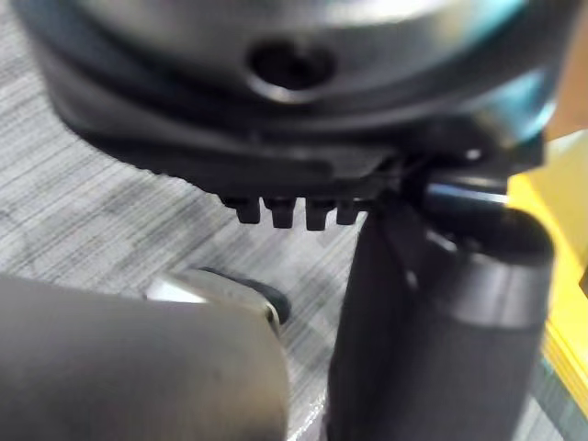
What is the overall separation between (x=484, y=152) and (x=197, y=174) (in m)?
0.07

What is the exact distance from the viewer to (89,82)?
0.05 m

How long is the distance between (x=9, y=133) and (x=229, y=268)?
17.65 inches

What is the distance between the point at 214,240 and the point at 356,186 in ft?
1.72

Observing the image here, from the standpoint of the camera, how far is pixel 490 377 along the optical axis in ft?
0.15

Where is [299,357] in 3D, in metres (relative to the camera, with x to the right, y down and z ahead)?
(-0.017, 0.269, 0.604)

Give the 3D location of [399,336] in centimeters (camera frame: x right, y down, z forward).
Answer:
(1.7, 1.8, 5.0)

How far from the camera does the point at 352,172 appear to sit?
0.209ft

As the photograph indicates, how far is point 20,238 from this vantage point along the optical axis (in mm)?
469

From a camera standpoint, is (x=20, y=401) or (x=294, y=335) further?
(x=294, y=335)

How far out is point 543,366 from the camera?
32.63 inches

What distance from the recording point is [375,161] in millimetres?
60

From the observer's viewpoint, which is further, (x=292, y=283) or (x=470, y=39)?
(x=292, y=283)

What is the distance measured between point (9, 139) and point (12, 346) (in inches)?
22.46

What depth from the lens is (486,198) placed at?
0.06 m

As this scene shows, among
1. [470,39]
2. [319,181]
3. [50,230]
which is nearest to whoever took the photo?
[470,39]

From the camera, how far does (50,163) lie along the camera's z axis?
19.03 inches

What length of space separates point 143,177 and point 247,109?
56.7 centimetres

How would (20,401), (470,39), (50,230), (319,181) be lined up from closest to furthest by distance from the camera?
(470,39) → (319,181) → (20,401) → (50,230)

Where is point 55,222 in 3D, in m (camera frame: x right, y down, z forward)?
(-0.447, -0.023, 0.484)

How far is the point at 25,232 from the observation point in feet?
1.55

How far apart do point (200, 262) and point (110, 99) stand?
0.54m

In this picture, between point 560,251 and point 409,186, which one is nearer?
point 409,186
